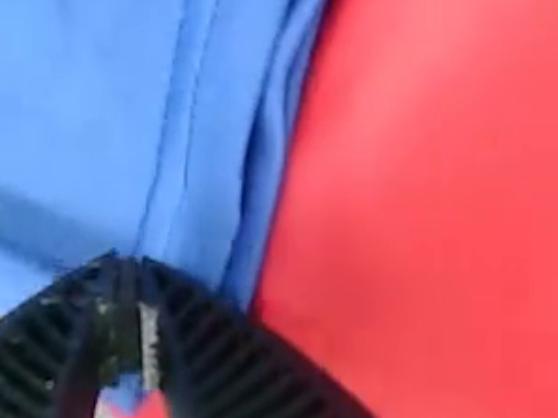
Point column 478, row 190 is how far from the camera? Reply in plain English.
That's 14.8 cm.

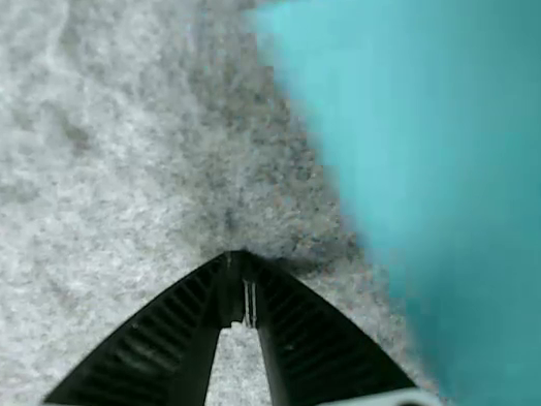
Point column 159, row 167 is how far from the camera? Reply in plain English.
That's 12.3 cm.

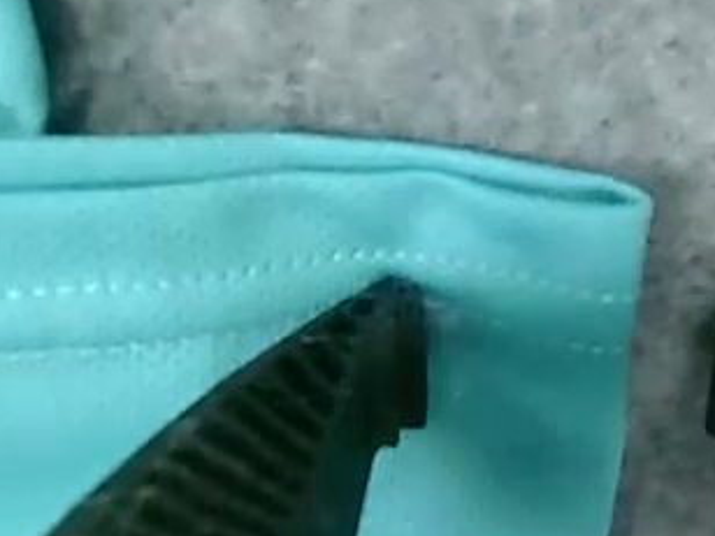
Point column 470, row 444 is how far from the camera? Reply in plain English.
That's 14.4 cm.

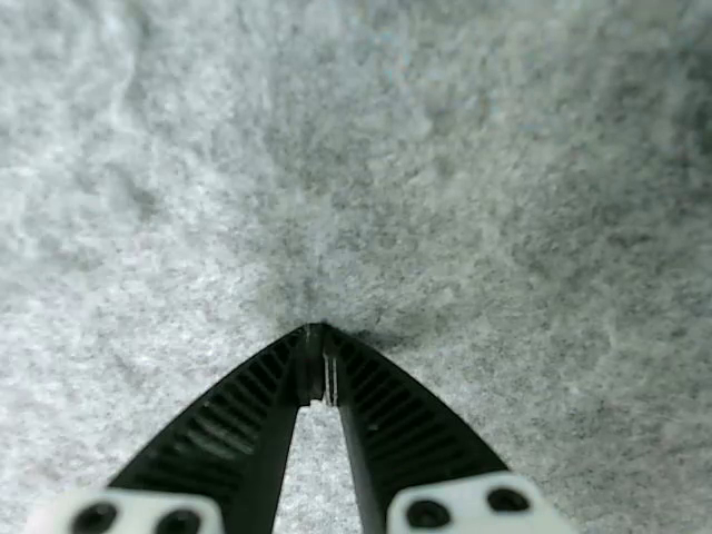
Point column 58, row 371 is how far from the camera? Reply in plain English.
That's 14.7 cm.

